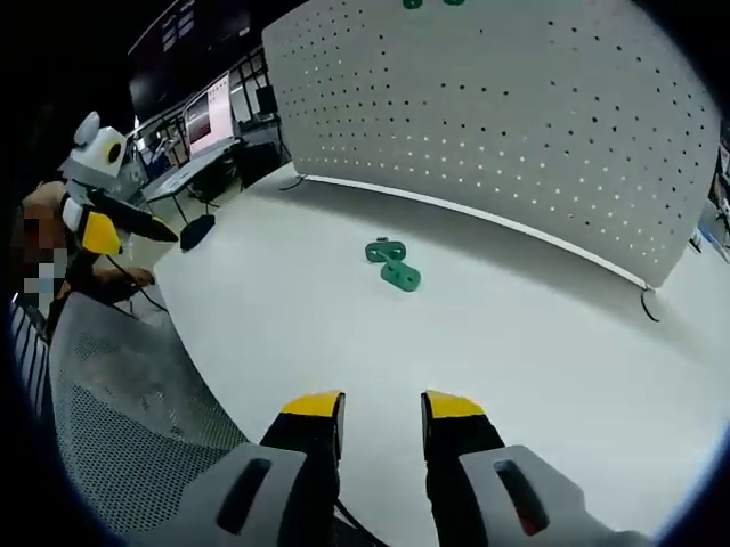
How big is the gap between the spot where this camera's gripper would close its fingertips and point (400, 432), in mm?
61

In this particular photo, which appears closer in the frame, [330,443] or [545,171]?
[330,443]

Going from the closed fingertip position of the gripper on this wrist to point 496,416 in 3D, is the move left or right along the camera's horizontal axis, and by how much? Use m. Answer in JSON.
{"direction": "right", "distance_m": 0.078}

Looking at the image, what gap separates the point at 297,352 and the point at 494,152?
310 millimetres

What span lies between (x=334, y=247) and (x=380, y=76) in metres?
0.247

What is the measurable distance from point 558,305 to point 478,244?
0.403 ft

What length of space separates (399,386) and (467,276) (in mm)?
136

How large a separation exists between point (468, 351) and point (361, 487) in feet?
0.456

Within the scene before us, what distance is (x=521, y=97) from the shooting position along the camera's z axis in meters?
0.168

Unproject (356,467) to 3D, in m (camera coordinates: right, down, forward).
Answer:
(-0.017, 0.135, 0.135)

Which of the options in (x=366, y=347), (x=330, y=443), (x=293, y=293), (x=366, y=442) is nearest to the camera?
(x=330, y=443)

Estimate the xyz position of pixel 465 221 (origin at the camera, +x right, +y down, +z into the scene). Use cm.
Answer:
(11.9, -8.1, 31.1)

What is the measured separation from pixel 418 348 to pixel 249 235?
32.8 centimetres

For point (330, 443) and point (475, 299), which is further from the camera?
point (475, 299)

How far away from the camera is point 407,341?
20.4 cm

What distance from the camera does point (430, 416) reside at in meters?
0.081

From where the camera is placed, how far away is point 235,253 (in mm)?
331

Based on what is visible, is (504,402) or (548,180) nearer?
(504,402)

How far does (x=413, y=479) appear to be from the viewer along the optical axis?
125 mm

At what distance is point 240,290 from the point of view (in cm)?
27.3

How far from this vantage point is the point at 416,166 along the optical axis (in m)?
0.320

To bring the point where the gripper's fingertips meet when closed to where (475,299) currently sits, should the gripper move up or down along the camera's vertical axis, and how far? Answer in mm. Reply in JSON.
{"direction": "up", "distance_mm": 37}

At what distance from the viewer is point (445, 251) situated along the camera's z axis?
275mm

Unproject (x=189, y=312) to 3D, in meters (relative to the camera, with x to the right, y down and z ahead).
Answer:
(-0.263, 0.045, 0.257)

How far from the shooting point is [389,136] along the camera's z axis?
0.305 meters

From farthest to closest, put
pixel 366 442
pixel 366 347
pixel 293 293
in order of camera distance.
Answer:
pixel 293 293, pixel 366 347, pixel 366 442

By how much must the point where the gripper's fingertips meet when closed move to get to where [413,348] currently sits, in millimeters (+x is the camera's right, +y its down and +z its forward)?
(18, 2, 71)
